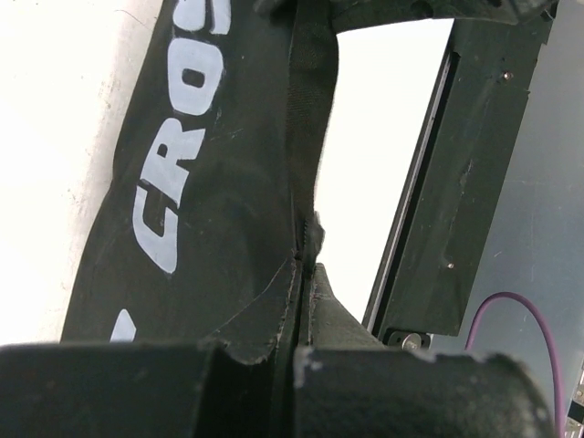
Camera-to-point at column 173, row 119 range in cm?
23.6 centimetres

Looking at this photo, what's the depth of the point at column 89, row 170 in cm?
29.3 centimetres

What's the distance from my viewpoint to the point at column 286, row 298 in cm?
10.3 centimetres

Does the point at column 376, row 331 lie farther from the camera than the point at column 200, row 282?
Nope

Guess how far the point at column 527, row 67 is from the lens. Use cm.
48.3 centimetres

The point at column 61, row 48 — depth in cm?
27.5 centimetres

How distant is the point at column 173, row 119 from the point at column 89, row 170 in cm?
9.8 centimetres

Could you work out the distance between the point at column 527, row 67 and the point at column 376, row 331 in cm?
53.8 centimetres

